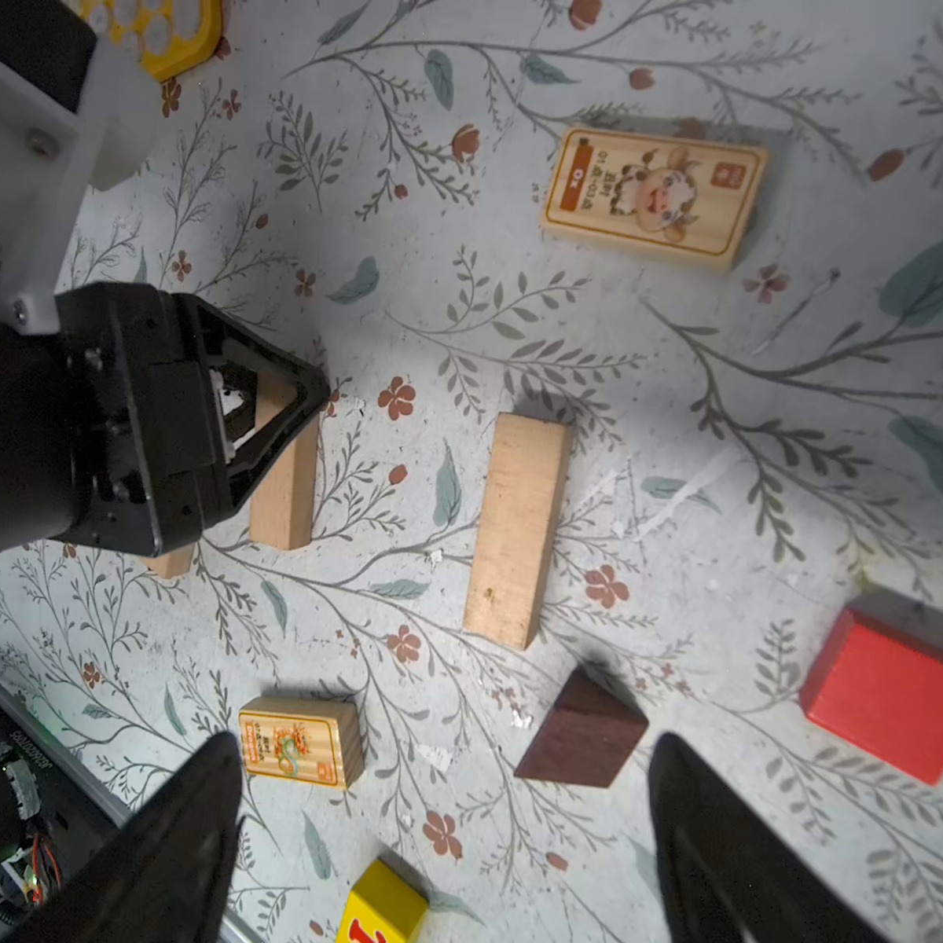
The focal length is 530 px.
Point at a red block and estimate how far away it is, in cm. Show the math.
Location: (889, 692)
Edges: (864, 750), (921, 643)
Apparent span = sqrt((921 - 864)**2 + (750 - 643)**2) = 121 px
True span ~ 3.0 cm
Depth = focal length * true span / apparent span = 530 * 3.0 / 121 = 13.1 cm
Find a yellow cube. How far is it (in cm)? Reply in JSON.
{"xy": [387, 908], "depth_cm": 21.6}
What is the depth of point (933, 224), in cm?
13.9
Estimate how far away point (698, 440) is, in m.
0.167
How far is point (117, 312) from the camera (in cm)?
12.6
